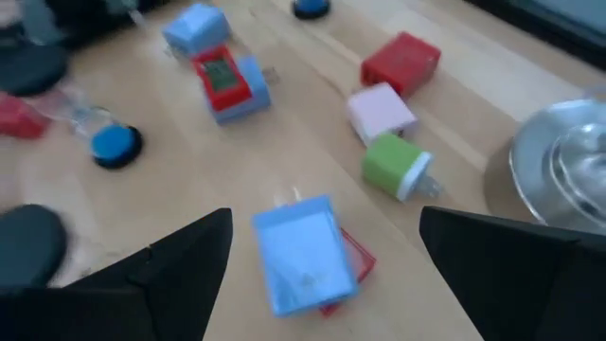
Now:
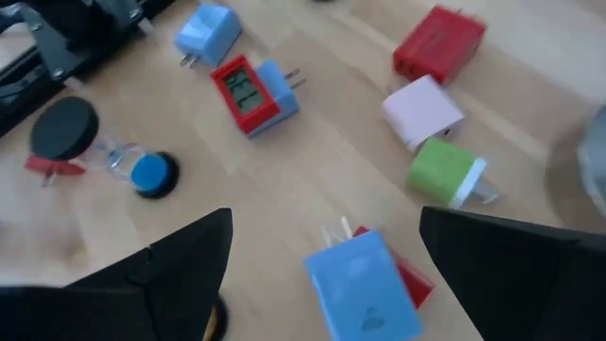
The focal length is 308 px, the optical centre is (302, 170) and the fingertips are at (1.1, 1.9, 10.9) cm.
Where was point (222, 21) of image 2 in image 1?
[211, 19]
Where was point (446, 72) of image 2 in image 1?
[404, 84]
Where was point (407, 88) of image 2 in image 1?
[369, 92]
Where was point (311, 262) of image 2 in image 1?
[258, 221]
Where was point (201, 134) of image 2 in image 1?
[172, 116]
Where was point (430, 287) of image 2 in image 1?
[372, 262]
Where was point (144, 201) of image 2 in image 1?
[100, 169]
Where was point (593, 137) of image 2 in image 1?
[519, 146]
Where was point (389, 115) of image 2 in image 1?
[351, 113]
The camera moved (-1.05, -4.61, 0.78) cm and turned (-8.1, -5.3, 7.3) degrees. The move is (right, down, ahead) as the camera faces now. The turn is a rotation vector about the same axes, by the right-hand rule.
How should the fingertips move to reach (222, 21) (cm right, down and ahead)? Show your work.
Same point in image 1: (211, 19)
Lens distortion: small
Corrected for the turn = (211, 19) rotated by (8.1, 5.3, -7.3) degrees = (213, -22)
Disparity in y = -22 - 21 = -43 px
Pixels from centre = -22 - 170 = -192 px
Depth = (focal length * move down - pixels from centre * move ahead) / disparity = (308 * (-4.61) - (-192) * 0.78) / (-43) = (-1419.88 - (-149.76)) / (-43) = -1270.12 / (-43) = 29.5 cm
Right of the camera = (x - centre x) * depth / focal length = (222 - 302) * 29.5 / 308 = -7.7 cm
Down from the camera = (y - centre y) * depth / focal length = (21 - 170) * 29.5 / 308 = -14.3 cm
From the fingertips = (right, down, depth) - fingertips = (-7.7, -14.3, 29.5) - (1.1, 1.9, 10.9) = (-8.8, -16.2, 18.6) cm
Between the fingers? no
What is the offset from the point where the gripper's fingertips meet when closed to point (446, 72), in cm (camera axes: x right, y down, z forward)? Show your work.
Same point in image 1: (404, 84)
Lens distortion: small
Corrected for the turn = (404, 84) rotated by (8.1, 5.3, -7.3) degrees = (428, 15)
Disparity in y = 15 - 72 = -57 px
Pixels from centre = 15 - 170 = -155 px
Depth = (focal length * move down - pixels from centre * move ahead) / disparity = (308 * (-4.61) - (-155) * 0.78) / (-57) = (-1419.88 - (-120.9)) / (-57) = -1298.98 / (-57) = 22.8 cm
Right of the camera = (x - centre x) * depth / focal length = (446 - 302) * 22.8 / 308 = 10.7 cm
Down from the camera = (y - centre y) * depth / focal length = (72 - 170) * 22.8 / 308 = -7.3 cm
From the fingertips = (right, down, depth) - fingertips = (10.7, -7.3, 22.8) - (1.1, 1.9, 10.9) = (9.6, -9.2, 11.9) cm
Between the fingers? no
